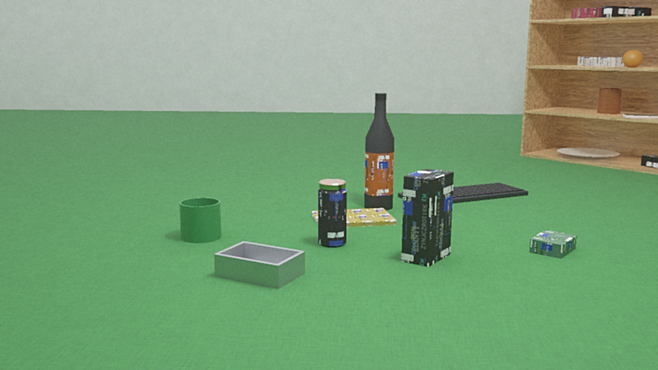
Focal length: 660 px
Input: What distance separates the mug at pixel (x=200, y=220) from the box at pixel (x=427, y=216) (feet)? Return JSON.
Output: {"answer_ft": 1.6}
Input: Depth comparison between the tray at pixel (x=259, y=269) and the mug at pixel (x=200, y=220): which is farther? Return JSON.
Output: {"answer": "mug"}
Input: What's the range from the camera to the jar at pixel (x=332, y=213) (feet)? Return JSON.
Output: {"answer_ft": 4.5}
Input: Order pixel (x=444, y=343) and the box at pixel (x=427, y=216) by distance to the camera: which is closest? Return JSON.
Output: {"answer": "pixel (x=444, y=343)"}
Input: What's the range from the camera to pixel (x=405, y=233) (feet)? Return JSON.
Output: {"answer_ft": 4.2}
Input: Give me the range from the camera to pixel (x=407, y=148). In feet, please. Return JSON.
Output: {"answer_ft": 9.1}
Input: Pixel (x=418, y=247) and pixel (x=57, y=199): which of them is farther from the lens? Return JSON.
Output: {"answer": "pixel (x=57, y=199)"}
